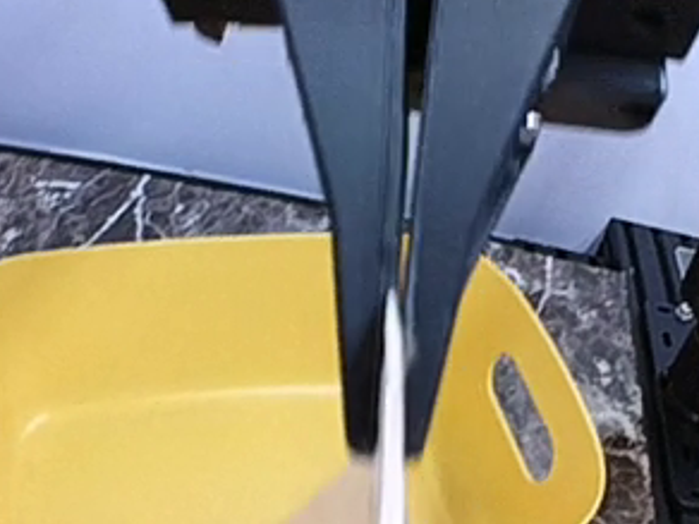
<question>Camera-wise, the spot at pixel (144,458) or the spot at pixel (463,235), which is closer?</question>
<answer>the spot at pixel (463,235)</answer>
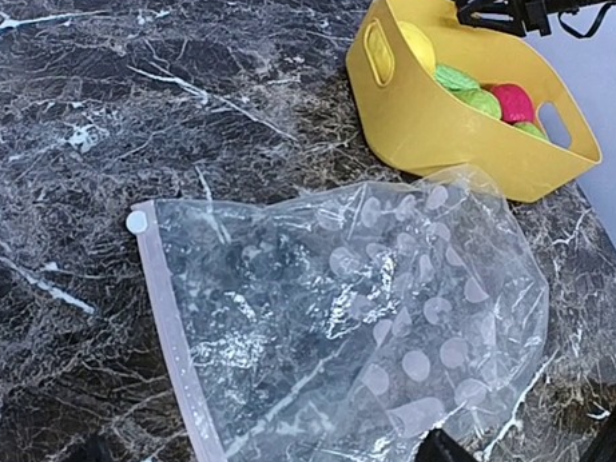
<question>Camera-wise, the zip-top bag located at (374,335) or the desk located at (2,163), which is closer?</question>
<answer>the desk</answer>
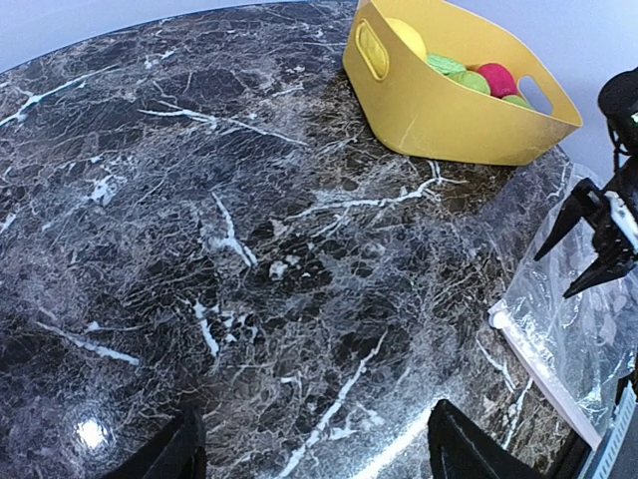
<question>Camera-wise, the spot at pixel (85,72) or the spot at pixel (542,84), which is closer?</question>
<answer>the spot at pixel (85,72)</answer>
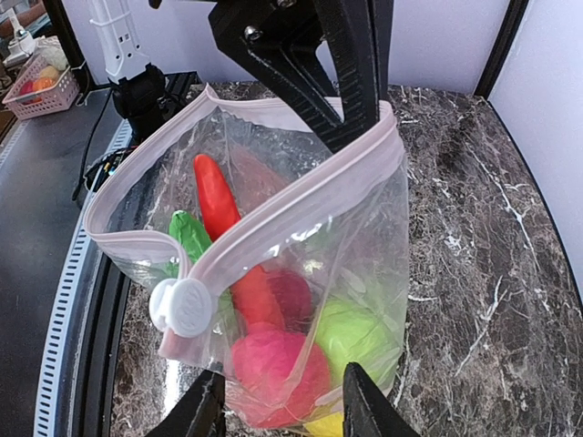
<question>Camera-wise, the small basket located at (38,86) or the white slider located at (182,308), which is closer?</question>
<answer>the white slider</answer>
